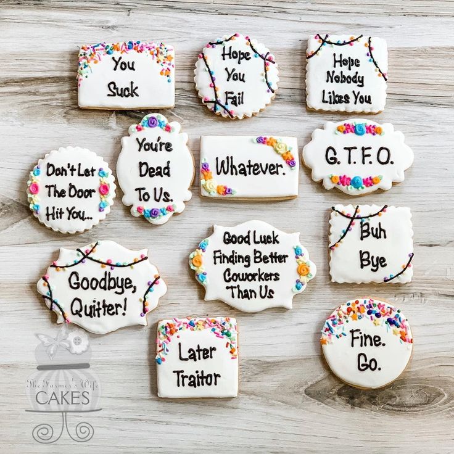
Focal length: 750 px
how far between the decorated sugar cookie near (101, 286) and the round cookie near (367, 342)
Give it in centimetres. 23.0 centimetres
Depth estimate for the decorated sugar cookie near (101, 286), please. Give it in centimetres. 63.3 centimetres
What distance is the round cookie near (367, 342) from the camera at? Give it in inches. 25.1 inches
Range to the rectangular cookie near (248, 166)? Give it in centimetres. 63.8 centimetres
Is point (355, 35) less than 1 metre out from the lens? yes
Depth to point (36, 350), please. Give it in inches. 25.2 inches
